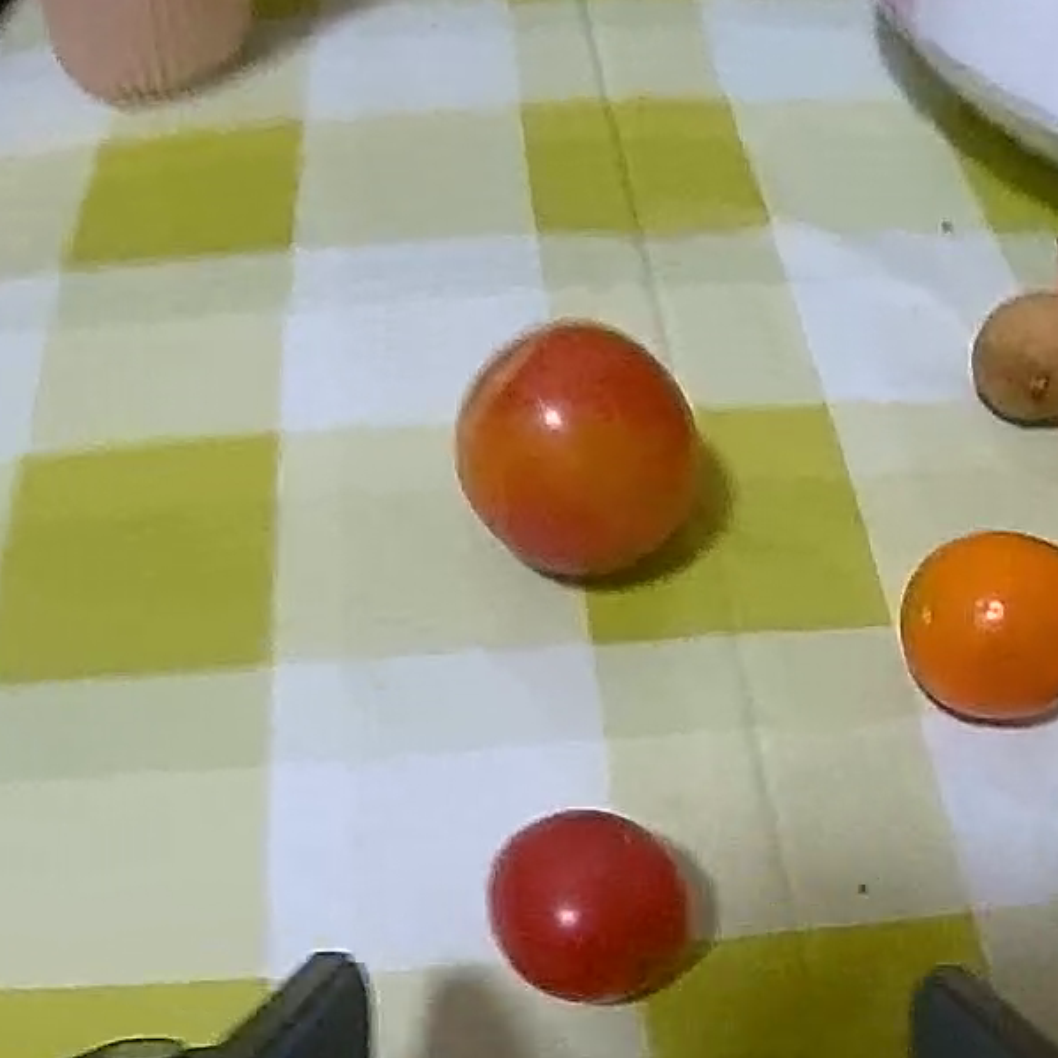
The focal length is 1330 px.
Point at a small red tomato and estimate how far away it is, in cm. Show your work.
Location: (588, 908)
Edges: (487, 907), (701, 907)
Size in pixels = 701 - 487 = 214 px
Actual size ~ 3.1 cm
Depth = focal length * actual size / size in pixels = 1330 * 3.1 / 214 = 19.3 cm
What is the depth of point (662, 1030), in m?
0.194
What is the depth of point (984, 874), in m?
0.212
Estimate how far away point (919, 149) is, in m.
0.321
